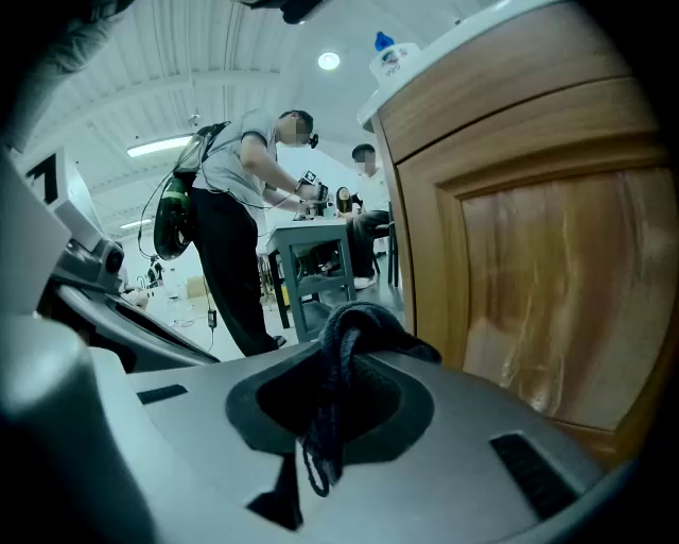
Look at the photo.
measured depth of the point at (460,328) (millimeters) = 115
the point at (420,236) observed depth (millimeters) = 136
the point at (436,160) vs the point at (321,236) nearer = point at (436,160)
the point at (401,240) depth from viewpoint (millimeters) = 153
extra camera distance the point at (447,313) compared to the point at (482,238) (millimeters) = 29
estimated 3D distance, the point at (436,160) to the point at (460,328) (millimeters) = 144
